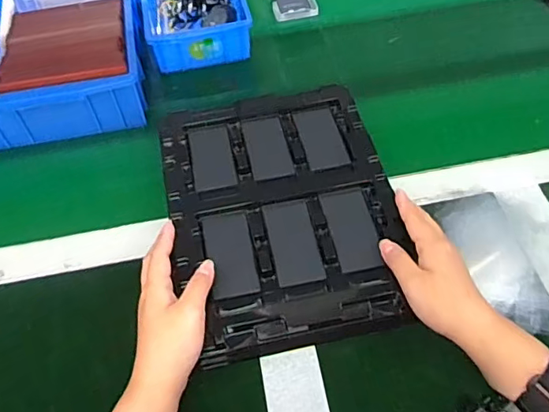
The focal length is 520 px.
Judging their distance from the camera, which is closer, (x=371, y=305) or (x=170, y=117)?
(x=371, y=305)

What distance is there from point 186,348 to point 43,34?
435 mm

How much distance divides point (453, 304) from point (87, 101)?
435mm

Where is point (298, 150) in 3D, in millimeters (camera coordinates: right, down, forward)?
(25, -59, 549)

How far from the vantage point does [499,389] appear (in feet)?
1.314

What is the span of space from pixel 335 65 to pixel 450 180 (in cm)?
22.5

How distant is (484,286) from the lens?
0.498m

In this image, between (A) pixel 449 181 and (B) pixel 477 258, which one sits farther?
(A) pixel 449 181

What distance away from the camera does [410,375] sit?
43.4 centimetres

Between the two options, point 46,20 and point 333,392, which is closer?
point 333,392

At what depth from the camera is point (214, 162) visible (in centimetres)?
54.8

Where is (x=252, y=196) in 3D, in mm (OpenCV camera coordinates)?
(-22, -9, 520)

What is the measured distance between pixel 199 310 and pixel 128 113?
0.290 metres

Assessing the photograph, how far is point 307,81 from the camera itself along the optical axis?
67.3 cm

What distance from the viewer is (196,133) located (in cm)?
56.8

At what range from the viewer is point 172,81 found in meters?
0.683

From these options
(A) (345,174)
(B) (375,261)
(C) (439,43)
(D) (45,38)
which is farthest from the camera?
(C) (439,43)

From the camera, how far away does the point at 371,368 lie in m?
0.444

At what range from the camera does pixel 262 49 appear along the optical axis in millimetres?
711

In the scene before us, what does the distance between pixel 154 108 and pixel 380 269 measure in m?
0.370

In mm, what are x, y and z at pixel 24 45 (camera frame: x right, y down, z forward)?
(-295, -189, 608)

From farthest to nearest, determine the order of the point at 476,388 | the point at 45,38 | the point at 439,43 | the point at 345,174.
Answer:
the point at 439,43 > the point at 45,38 > the point at 345,174 > the point at 476,388

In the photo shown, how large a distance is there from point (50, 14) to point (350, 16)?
401 mm
